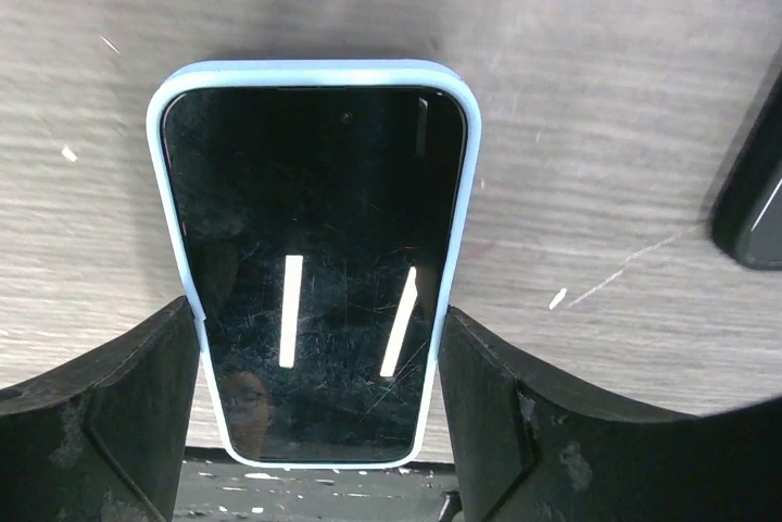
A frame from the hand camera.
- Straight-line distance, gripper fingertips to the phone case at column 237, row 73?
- 77 mm
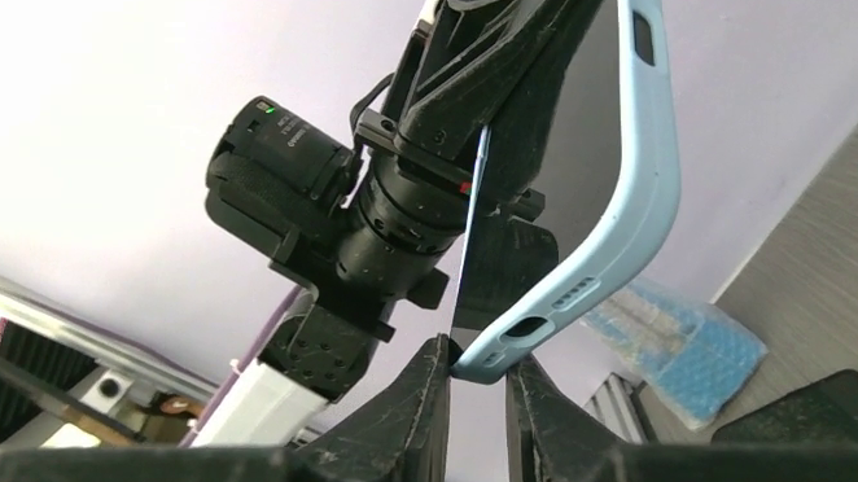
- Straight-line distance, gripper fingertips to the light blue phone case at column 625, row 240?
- 70 mm
